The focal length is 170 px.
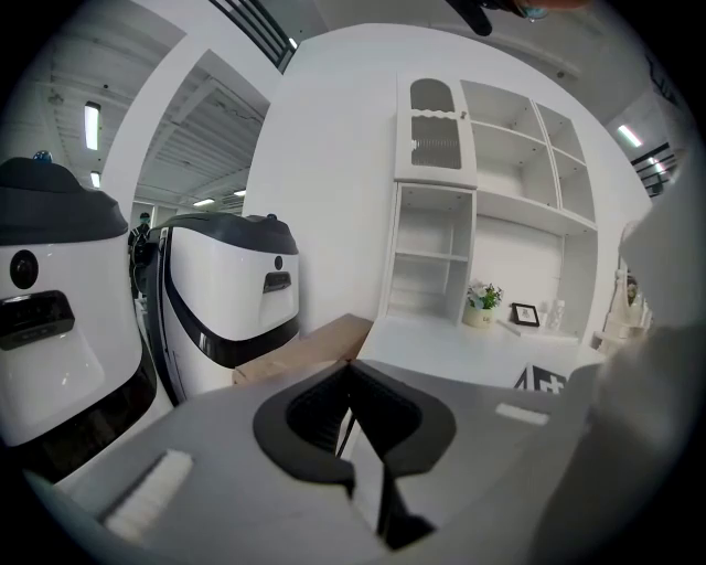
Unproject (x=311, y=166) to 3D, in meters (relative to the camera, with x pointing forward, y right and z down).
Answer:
(0.892, -0.239, -0.704)

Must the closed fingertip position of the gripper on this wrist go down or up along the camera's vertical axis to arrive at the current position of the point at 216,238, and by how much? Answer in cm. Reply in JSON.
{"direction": "up", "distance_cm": 16.9}

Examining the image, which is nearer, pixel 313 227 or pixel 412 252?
pixel 412 252

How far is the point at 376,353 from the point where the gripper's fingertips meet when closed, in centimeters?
26.0

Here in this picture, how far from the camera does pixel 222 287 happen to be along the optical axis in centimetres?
40.3

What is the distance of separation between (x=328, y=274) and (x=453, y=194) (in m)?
0.697

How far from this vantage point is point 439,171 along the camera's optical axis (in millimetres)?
479

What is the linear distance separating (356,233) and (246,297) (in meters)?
0.591

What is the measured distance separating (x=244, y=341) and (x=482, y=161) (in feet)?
4.277

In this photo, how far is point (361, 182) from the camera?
0.803 m

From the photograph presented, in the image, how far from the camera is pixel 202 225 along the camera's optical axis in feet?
1.248

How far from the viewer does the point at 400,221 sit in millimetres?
781

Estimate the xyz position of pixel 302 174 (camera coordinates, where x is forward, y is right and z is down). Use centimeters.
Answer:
(91.6, -29.8, -65.9)

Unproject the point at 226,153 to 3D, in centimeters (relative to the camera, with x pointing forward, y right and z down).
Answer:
(202.0, -210.3, -215.2)

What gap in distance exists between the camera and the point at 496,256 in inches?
25.67

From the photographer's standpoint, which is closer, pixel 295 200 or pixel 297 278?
pixel 297 278

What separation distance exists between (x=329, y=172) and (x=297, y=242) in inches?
17.72

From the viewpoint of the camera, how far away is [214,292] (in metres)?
0.395

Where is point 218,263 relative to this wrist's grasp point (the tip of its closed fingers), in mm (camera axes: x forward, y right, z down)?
(283, -375, -102)

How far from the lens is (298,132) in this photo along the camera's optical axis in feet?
2.994

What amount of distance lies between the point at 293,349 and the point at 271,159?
4.243 feet

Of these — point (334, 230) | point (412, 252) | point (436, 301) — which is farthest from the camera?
point (334, 230)

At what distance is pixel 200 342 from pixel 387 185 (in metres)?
0.996

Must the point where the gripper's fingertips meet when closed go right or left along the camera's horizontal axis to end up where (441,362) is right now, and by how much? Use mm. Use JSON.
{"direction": "right", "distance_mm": 194}

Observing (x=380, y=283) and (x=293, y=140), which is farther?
(x=293, y=140)

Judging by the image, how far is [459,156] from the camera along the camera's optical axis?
1.472ft

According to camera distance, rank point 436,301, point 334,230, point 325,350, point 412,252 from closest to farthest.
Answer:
point 325,350 → point 412,252 → point 436,301 → point 334,230
